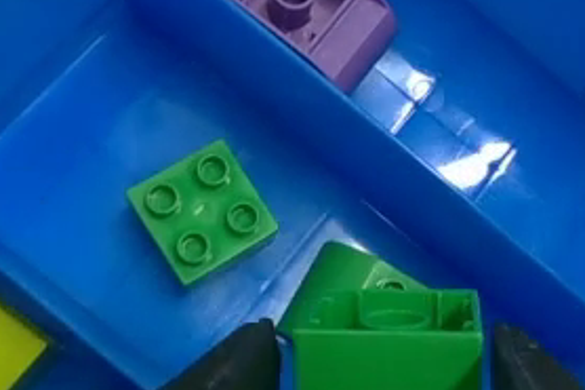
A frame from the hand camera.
Input: To tow the green studded square brick seen at <203, 211> toward the nearer side edge of the picture, do you pull it right?
Output: no
Input: Of the left or right border of the picture, which does the green studded square brick seen at <203, 211> sit nearer to?
Output: left
